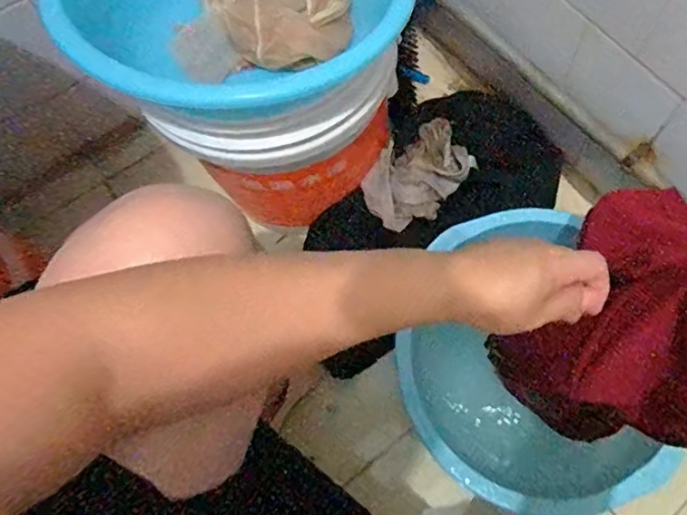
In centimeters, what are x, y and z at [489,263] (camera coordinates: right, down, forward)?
(9.6, 0.4, 35.4)

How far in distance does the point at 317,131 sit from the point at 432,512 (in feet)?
1.765

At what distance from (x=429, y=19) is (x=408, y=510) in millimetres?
778

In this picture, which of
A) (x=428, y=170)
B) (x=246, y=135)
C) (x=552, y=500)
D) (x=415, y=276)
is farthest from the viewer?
(x=428, y=170)

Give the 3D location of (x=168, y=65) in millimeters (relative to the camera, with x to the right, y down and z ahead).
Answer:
(-172, -195, 576)

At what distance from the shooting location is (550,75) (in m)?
0.764

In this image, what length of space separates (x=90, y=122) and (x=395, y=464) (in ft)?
2.183

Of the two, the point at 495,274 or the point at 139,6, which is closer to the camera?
the point at 495,274

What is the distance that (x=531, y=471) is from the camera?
643 mm

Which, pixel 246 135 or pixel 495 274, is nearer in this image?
pixel 495 274

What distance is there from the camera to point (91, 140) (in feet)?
2.983

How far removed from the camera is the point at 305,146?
1.975 feet

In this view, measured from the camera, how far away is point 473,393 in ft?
2.202

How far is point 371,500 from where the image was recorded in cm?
80.1

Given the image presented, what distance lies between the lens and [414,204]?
76.9 cm

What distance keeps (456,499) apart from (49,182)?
0.752m

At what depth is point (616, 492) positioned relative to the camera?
1.996 feet

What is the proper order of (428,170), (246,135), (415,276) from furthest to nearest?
(428,170) → (246,135) → (415,276)

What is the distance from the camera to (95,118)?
89.1 cm

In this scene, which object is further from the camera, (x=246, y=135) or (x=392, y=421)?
(x=392, y=421)

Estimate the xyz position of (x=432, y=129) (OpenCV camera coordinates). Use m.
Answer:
(0.143, -0.203, 0.855)

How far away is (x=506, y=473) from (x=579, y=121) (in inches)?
19.29

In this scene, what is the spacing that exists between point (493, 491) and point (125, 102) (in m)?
0.752
